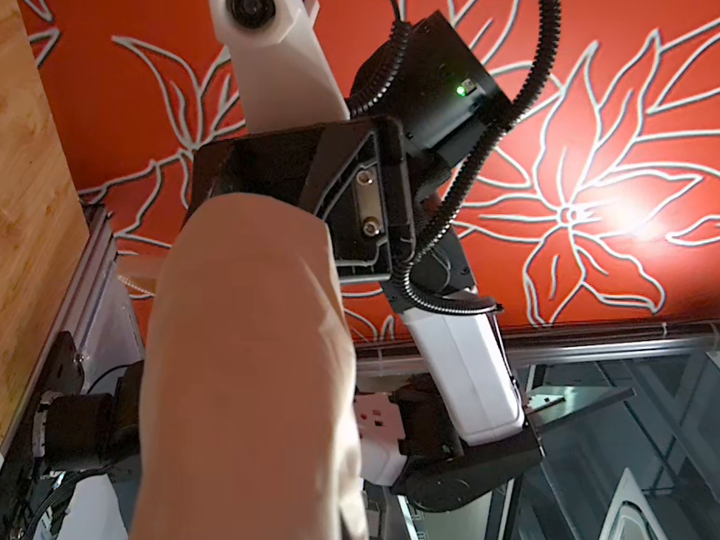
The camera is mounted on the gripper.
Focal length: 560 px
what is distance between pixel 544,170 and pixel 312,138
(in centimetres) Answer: It's about 58.6cm.
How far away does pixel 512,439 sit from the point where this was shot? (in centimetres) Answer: Estimated at 50.0cm.
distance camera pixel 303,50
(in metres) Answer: Pixel 303,50 sits about 0.246m away.
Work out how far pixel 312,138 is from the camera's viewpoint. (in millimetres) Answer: Pixel 312,138 sits about 264mm away.
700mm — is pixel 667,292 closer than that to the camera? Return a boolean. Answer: False
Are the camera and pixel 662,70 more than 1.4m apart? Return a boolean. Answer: False
